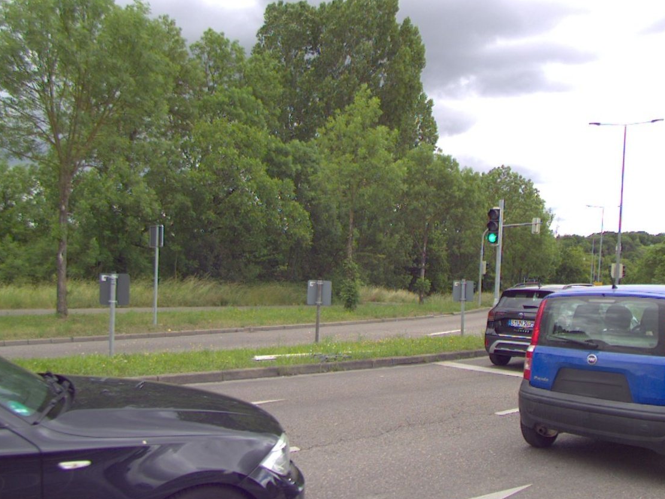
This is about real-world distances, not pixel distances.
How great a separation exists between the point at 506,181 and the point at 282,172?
24503mm

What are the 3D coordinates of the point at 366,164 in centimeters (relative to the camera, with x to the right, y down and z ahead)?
(140, -334, 2445)

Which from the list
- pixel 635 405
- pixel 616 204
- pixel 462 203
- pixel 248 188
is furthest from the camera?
pixel 616 204

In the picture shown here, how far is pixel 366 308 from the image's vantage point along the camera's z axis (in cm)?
2481

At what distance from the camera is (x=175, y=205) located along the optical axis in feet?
96.1

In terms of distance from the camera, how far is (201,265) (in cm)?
3226

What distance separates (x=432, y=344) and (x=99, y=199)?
66.4ft

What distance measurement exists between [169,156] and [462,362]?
882 inches

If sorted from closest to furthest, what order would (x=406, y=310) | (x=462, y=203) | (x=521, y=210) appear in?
(x=406, y=310)
(x=462, y=203)
(x=521, y=210)

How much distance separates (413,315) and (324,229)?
41.8 ft

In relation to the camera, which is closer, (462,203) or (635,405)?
(635,405)

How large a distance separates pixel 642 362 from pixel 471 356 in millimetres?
7412

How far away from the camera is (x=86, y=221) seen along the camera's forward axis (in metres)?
27.9

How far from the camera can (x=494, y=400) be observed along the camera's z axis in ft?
24.8

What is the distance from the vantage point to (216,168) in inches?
1266

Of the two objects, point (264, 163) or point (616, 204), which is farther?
point (616, 204)

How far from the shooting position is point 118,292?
31.5 feet

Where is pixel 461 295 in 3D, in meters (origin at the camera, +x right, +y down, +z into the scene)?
(3.19, 1.09, 14.66)

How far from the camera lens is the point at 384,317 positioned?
23.7 m

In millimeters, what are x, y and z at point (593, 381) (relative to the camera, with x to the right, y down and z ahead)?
(2055, 1002, 4627)

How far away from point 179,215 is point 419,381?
2291 cm

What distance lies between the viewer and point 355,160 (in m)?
24.5

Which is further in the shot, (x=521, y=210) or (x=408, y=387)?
(x=521, y=210)
